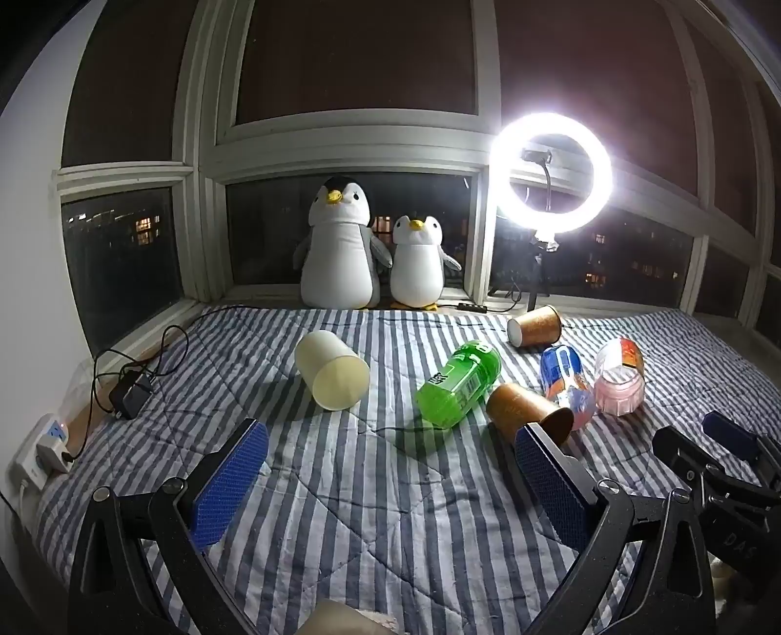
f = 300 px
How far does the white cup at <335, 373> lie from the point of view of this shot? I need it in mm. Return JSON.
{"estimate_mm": 342}
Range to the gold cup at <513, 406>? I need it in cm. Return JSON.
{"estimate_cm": 29.4}
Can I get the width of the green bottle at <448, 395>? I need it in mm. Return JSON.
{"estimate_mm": 58}
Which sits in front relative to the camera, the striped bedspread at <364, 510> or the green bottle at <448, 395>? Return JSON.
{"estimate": "striped bedspread"}
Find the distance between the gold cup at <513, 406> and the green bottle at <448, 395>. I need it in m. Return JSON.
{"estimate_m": 0.072}
